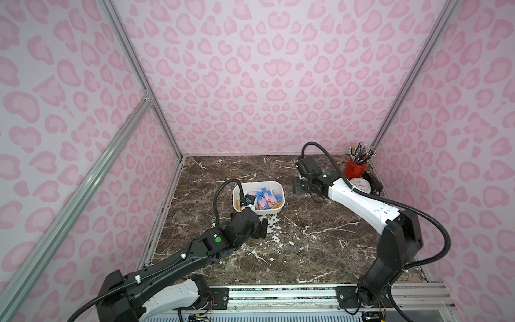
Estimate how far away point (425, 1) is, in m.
0.716
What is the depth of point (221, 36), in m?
0.801
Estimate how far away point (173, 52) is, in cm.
83.9
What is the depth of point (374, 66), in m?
0.888
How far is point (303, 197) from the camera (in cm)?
104.9
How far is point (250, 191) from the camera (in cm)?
105.4
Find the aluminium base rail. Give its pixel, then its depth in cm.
(405, 298), 76.1 cm
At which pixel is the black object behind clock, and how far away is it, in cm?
(375, 185), 103.1 cm
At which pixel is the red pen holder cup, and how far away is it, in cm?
(352, 170), 105.5 cm
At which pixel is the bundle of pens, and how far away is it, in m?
(360, 154), 1.047 m
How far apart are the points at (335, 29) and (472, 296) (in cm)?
107.1
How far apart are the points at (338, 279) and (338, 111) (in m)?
0.796
